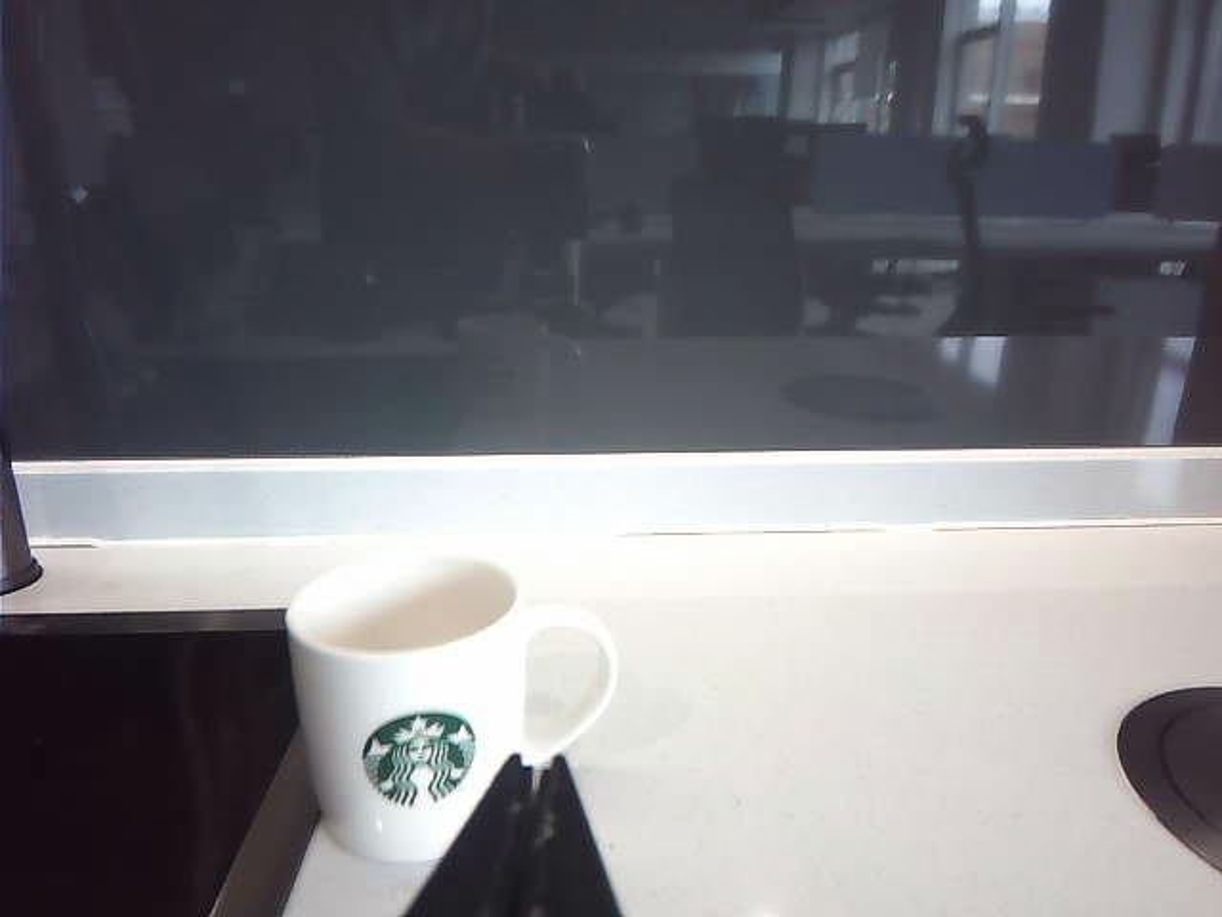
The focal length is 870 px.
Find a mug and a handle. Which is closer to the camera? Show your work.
Mug: pixel (371, 715), depth ~ 29.6 cm
Handle: pixel (541, 619), depth ~ 33.9 cm
Compare the depths: 29.6 < 33.9
Closer: mug
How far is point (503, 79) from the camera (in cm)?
52.3
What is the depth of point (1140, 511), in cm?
62.8
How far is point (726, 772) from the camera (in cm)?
37.0
